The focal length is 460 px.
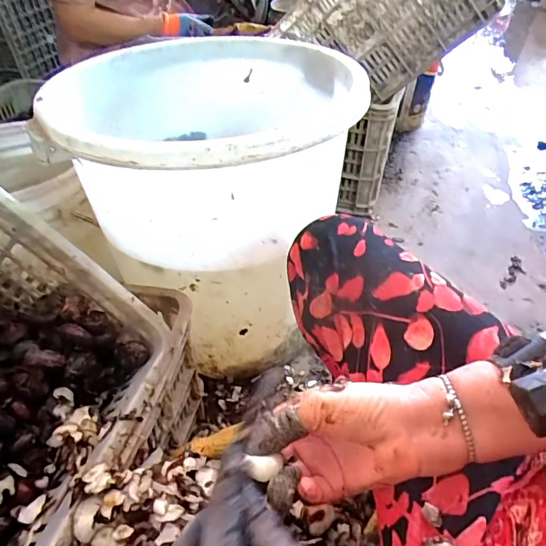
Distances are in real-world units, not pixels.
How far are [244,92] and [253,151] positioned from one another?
0.457 metres

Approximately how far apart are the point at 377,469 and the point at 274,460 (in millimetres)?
68

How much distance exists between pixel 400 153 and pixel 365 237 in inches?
48.91

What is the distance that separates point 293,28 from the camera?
3.689ft

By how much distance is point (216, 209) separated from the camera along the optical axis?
1.891 ft

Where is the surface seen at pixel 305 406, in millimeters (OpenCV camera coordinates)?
(22, 89, 305)

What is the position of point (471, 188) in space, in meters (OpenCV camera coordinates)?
(0.609, -0.258, 1.405)

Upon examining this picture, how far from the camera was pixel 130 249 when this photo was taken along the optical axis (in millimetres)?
659

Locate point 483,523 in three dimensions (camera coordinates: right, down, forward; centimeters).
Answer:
(14.7, 17.4, 31.9)

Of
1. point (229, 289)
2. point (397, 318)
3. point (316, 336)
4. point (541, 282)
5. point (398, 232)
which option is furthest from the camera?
point (398, 232)

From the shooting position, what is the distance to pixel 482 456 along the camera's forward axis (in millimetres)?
296

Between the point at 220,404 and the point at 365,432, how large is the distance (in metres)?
0.550

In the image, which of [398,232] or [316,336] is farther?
[398,232]

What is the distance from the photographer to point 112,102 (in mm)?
843

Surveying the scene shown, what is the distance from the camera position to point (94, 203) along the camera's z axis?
676 mm

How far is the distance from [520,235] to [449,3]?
0.610 metres

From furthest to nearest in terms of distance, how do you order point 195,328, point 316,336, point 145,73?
point 145,73 > point 195,328 > point 316,336

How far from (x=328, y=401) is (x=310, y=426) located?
21 millimetres

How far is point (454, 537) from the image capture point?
1.069ft

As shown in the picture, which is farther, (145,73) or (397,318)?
(145,73)

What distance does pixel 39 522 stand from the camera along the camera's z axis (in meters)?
0.440

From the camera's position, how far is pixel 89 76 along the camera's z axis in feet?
2.572

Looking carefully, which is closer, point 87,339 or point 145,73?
point 87,339
